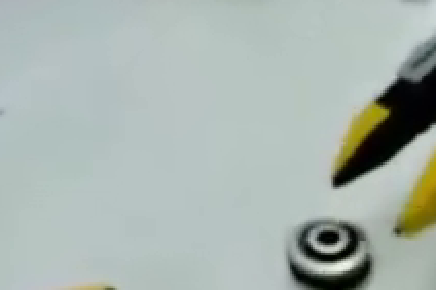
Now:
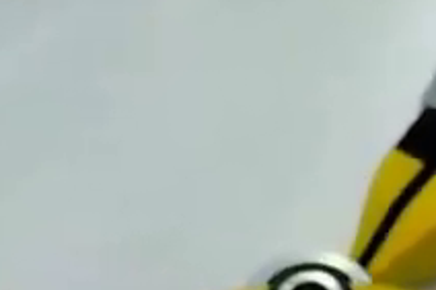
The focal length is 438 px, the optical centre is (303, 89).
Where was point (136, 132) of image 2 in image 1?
[197, 139]
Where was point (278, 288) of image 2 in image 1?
[309, 228]
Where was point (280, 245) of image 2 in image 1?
[305, 214]
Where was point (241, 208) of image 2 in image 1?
[279, 191]
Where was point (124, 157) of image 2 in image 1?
[190, 155]
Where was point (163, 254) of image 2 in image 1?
[226, 216]
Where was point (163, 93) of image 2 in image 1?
[215, 113]
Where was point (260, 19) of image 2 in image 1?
[285, 63]
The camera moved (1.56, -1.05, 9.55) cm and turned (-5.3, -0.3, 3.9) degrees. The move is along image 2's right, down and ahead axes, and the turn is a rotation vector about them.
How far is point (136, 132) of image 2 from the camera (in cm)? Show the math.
Match in image 1: (197, 139)
Lens distortion: too large to triangulate
Depth: about 22.8 cm
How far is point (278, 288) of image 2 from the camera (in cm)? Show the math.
Match in image 1: (309, 228)
Lens distortion: too large to triangulate
Depth: about 12.3 cm
